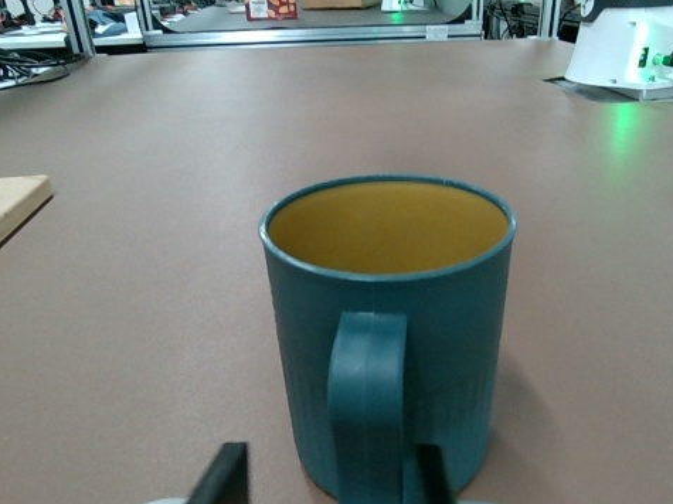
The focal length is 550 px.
Between the spot at <530, 343> and the spot at <78, 499>, the one lying at greater depth is the spot at <530, 343>.
From the viewpoint of this photo, the spot at <442, 116> is seven hundred three millimetres away.
The depth of the spot at <636, 258> is three hundred thirty-seven millimetres.
From where the picture was taken, the spot at <641, 408> is about two hundred twenty millimetres away.
The distance between the lens and the spot at <274, 55> is one thousand two hundred seventy-four millimetres.
Taking depth into account, the spot at <78, 499> and the spot at <9, 370> are one hundred one millimetres apart.
The spot at <9, 370> sits two hundred sixty-nine millimetres from the camera.
